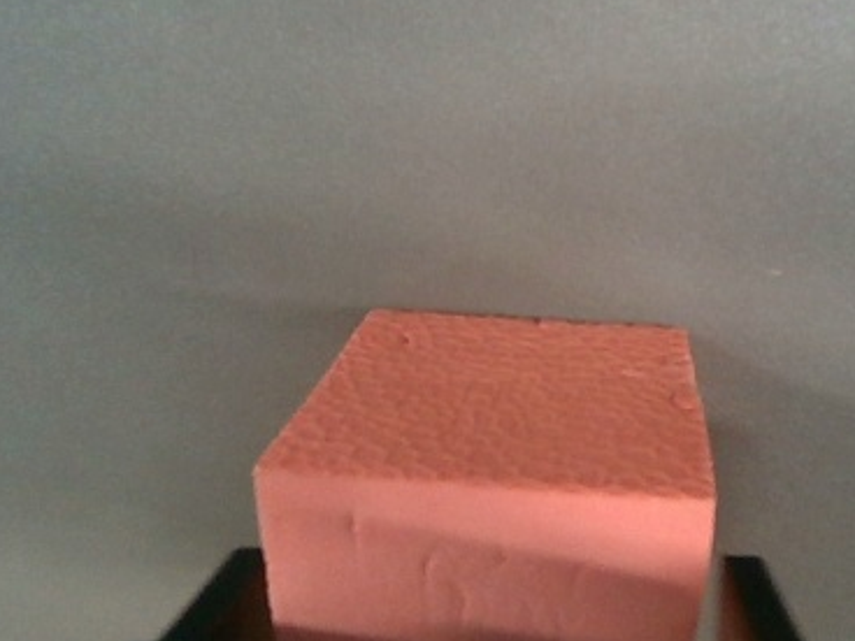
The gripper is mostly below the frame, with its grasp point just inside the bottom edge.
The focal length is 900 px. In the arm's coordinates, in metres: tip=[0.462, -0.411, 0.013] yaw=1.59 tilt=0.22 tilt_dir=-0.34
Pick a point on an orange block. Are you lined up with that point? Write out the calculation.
Orange block: pixel (489, 488)
Where the gripper would land: (499, 619)
Error right in the image ≈ 0.006 m
Error up in the image ≈ 0.050 m
Image right, in the arm's axes = (cos(yaw), sin(yaw)) = (cos(1.59), sin(1.59)) = (-0.019, 1.000)
Image up, in the arm's axes = (-sin(yaw), cos(yaw)) = (-1.000, -0.019)
Move = error right × image right + error up × image up = 0.006 × (-0.019, 1.000) + 0.050 × (-1.000, -0.019) = (-0.050, 0.005) m
New position = tip + move = (0.462, -0.411) + (-0.050, 0.005) = (0.412, -0.406) m
Distance to move = √((-0.050)² + 0.005²) = 0.050 m
Lined up (within 0.02 m)? 0.050 ≥ 0.02, so no
